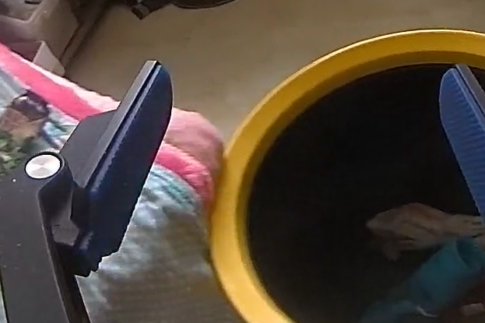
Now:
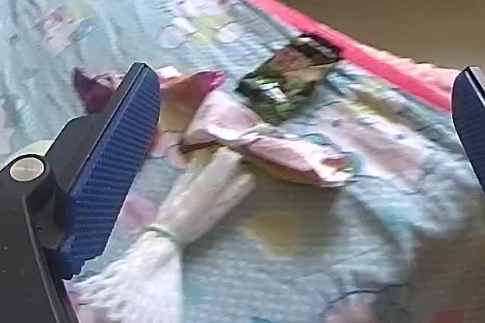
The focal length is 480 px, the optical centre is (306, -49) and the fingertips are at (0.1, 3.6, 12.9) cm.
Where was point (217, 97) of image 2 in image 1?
out of view
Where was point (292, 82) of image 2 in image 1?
[15, 140]
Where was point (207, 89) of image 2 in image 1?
out of view
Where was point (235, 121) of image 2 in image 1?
out of view
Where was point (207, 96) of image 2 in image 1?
out of view
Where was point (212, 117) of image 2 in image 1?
out of view
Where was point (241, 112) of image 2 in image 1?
out of view
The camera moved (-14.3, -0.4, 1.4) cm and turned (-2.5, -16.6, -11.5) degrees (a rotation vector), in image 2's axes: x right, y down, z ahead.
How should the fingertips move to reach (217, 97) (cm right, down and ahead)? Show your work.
Match in image 1: out of view, so can't triangulate
Depth by eye: about 32.5 cm
Right of the camera: about -6.3 cm
Down from the camera: about 10.4 cm
Offset = (right, down, depth) - fingertips = (-6.3, 10.4, 32.5) - (0.1, 3.6, 12.9) = (-6.4, 6.8, 19.6) cm
Between the fingers? no
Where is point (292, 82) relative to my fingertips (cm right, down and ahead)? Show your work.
Match in image 1: (15, 140)
Lens distortion: too large to triangulate
Depth by eye: about 35.2 cm
Right of the camera: about -1.0 cm
Down from the camera: about 9.8 cm
Offset = (right, down, depth) - fingertips = (-1.0, 9.8, 35.2) - (0.1, 3.6, 12.9) = (-1.1, 6.2, 22.3) cm
Between the fingers? no
